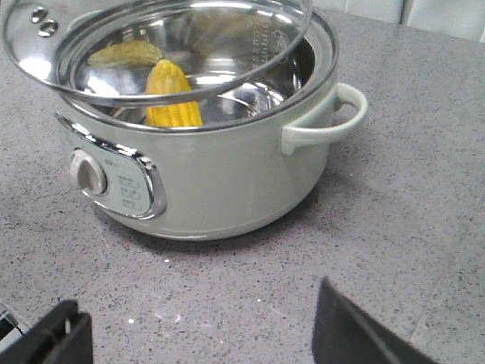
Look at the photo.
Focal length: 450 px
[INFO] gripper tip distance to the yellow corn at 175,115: 29.4 cm
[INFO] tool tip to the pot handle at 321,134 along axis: 20.7 cm
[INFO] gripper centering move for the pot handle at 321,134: 8.5 cm to the right, 0.9 cm up
